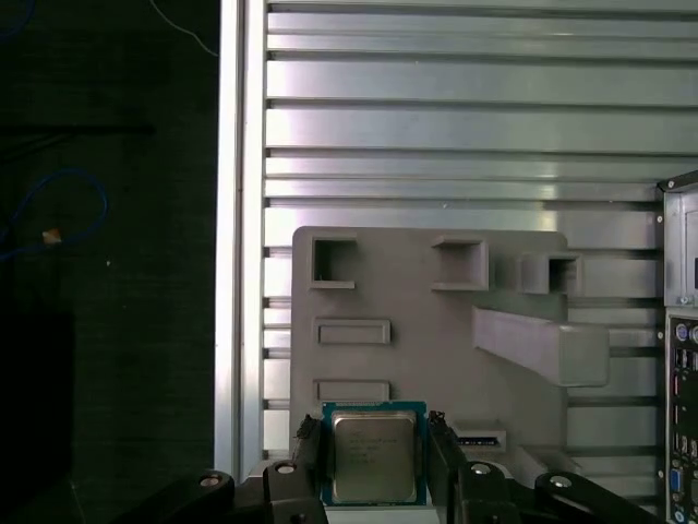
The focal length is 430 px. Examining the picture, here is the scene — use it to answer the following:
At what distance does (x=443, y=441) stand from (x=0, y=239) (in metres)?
1.414

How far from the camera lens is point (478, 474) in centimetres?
10.7

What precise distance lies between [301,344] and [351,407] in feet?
0.605

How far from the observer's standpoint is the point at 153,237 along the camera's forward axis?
3.891 feet

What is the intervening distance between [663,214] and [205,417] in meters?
1.141

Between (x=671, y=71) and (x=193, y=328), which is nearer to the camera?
(x=671, y=71)

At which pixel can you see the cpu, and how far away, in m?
(373, 464), 0.148 m

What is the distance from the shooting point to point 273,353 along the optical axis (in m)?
0.342

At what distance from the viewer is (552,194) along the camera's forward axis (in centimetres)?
35.0

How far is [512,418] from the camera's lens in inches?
13.26

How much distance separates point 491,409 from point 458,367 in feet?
0.139

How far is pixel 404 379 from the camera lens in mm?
335

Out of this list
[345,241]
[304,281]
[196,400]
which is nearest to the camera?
[345,241]

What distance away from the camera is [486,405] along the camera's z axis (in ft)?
1.103

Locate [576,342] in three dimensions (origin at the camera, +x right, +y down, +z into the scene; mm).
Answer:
(105, 35, 198)

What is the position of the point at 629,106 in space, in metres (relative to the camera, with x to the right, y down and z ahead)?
(0.233, -0.134, 0.354)

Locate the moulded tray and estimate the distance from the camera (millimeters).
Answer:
(436, 328), 336 millimeters

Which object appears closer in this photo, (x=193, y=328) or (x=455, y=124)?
(x=455, y=124)

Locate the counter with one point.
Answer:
(436, 131)

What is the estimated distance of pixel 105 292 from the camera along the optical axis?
3.859 feet
